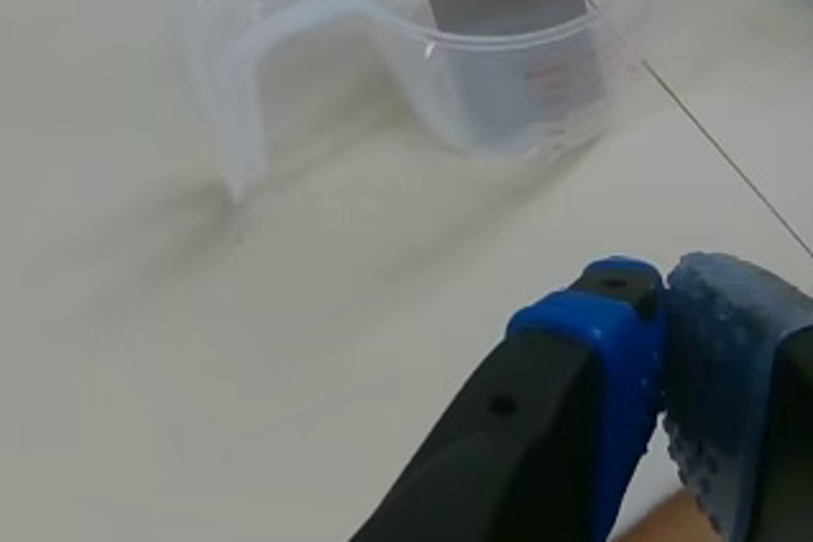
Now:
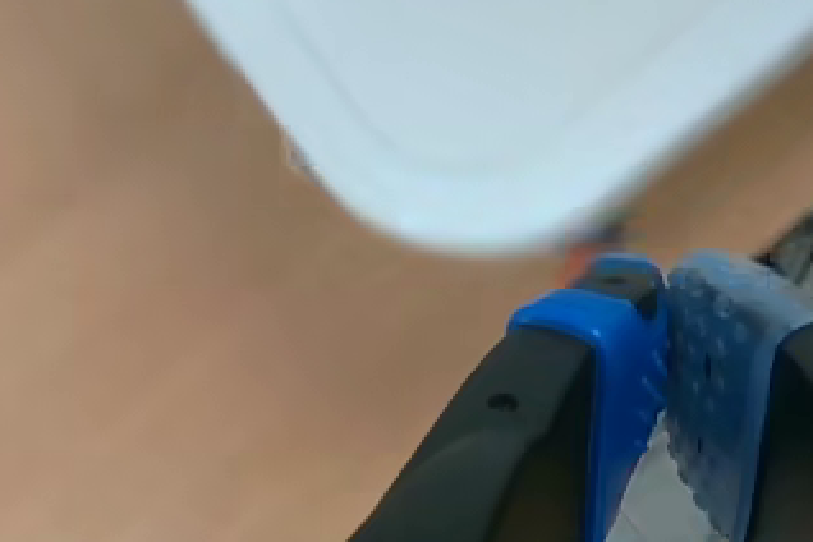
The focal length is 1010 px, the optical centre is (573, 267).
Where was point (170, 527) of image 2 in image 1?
out of view
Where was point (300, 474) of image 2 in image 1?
out of view
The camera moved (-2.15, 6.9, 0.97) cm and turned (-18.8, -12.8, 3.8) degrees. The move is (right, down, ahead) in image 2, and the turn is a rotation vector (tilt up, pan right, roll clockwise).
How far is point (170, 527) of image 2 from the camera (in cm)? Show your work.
Same point in image 1: out of view, so can't triangulate
Estimated depth ≈ 54.2 cm
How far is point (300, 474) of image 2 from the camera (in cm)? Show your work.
Same point in image 1: out of view, so can't triangulate
Estimated depth ≈ 52.9 cm
